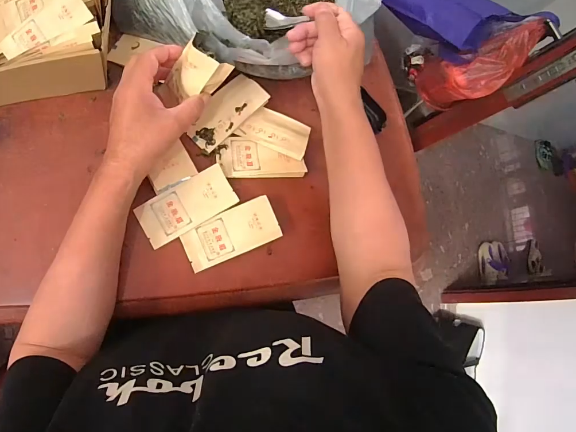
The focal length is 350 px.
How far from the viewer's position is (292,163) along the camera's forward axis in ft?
1.439

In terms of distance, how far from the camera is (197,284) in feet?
1.269

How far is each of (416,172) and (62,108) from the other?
53.9cm

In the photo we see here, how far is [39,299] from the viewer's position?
264mm

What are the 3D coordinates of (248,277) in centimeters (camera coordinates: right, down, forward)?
(-4.6, 7.3, 41.3)

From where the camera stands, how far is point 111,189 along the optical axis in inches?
11.45

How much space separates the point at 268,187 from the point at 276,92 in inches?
5.74

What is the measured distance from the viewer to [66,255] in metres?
0.279

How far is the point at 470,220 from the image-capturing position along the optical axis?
5.987ft

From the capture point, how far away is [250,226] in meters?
0.405

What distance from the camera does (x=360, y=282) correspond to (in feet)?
1.261

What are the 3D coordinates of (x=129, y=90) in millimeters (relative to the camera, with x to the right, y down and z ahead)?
(-141, -119, 289)

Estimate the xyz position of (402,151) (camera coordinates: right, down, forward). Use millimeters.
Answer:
(194, -105, 558)

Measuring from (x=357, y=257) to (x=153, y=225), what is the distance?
0.761 ft

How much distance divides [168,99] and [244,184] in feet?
0.449

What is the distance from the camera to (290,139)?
0.435 metres

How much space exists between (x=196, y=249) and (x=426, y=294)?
1449mm

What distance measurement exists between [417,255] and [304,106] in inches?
11.56
